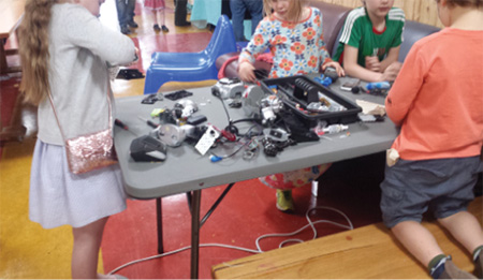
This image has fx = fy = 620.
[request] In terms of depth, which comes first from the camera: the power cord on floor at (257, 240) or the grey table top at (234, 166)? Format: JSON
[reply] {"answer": "grey table top"}
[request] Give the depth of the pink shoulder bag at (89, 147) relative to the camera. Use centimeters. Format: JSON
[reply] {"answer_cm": 225.6}
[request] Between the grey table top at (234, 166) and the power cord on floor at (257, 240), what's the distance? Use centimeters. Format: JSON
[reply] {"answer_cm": 108.4}
